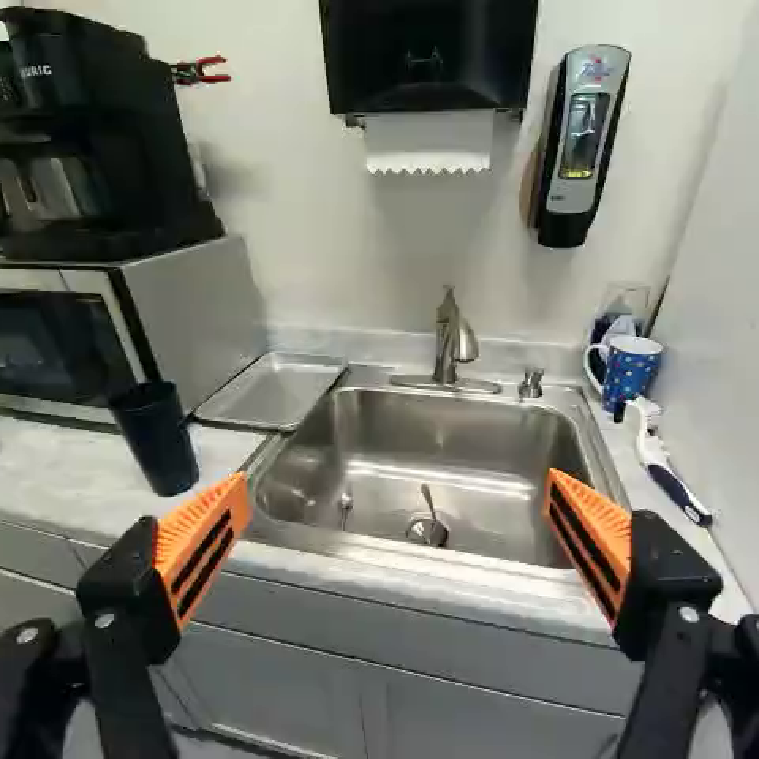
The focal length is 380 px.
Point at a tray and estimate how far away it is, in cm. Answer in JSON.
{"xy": [272, 396], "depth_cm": 85.9}
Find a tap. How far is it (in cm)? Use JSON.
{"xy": [454, 336], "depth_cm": 65.4}
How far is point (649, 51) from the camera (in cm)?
60.9
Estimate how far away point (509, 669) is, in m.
0.500
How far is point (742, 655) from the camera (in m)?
0.098
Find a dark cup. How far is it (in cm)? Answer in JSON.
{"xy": [149, 410], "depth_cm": 51.5}
